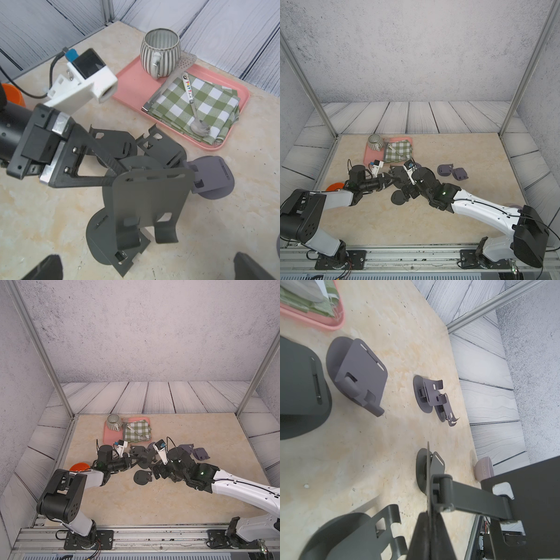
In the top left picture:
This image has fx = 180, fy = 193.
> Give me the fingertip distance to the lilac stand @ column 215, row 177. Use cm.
25.0 cm
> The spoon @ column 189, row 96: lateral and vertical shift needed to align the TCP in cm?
8.9 cm to the right, then 1.8 cm up
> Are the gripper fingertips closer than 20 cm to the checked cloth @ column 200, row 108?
No
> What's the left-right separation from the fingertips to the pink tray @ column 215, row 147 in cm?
12.9 cm to the right
